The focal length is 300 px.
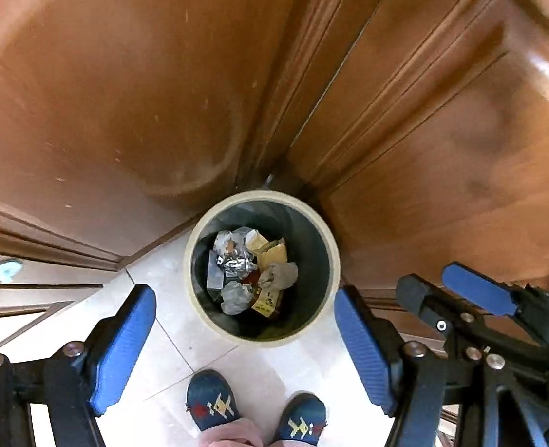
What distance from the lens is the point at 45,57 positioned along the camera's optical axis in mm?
77

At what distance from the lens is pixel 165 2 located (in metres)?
0.093

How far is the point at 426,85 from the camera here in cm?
19.7

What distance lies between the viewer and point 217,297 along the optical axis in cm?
58.1

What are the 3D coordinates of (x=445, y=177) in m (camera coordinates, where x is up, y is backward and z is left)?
(0.039, -0.238, -0.156)

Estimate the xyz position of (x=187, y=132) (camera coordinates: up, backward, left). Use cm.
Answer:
(7.2, -22.5, 6.9)

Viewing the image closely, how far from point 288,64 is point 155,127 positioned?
113mm

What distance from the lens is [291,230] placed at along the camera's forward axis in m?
0.534

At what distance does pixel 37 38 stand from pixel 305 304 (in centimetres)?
51.3

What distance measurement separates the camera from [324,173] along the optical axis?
0.417 m

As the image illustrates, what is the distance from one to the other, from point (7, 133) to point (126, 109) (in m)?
0.071

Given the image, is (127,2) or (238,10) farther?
(238,10)

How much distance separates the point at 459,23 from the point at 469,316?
17.8 centimetres

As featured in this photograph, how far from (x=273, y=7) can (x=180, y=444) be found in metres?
0.744

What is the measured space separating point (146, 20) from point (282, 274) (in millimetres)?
509

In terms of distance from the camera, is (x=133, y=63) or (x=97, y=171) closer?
(x=133, y=63)

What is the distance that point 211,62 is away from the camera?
15.7 cm

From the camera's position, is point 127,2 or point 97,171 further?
point 97,171

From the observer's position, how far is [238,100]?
224 mm

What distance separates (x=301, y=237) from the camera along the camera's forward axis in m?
0.522

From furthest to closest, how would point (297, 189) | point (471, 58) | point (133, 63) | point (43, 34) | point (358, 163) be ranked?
point (297, 189) → point (358, 163) → point (471, 58) → point (133, 63) → point (43, 34)

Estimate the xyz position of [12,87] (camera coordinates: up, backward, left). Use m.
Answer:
(0.053, -0.076, 0.104)

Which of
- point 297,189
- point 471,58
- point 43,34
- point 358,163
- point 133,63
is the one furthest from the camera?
point 297,189
